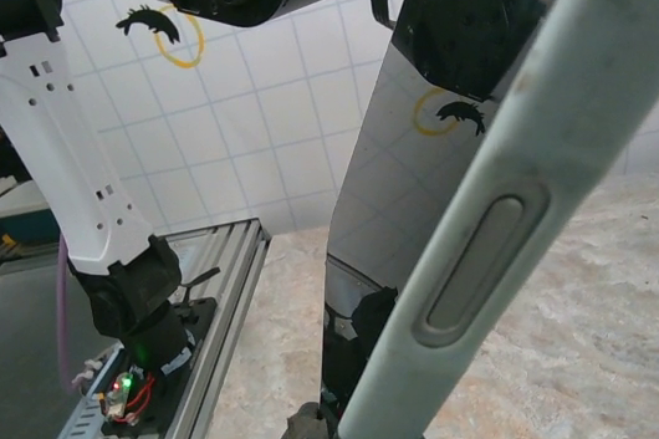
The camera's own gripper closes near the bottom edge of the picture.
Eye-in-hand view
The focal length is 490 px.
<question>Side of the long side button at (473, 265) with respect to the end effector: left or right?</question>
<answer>right</answer>
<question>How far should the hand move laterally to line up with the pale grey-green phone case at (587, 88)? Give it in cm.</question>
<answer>2.0 right</answer>
